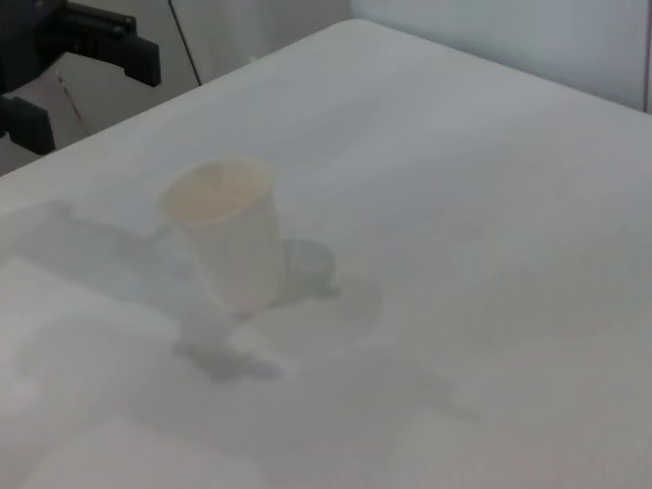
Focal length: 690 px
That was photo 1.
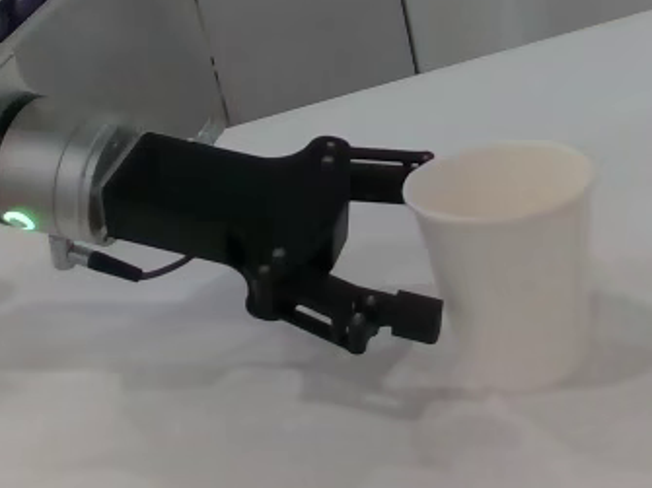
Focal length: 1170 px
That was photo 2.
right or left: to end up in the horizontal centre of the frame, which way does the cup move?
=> left
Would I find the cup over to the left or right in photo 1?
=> left
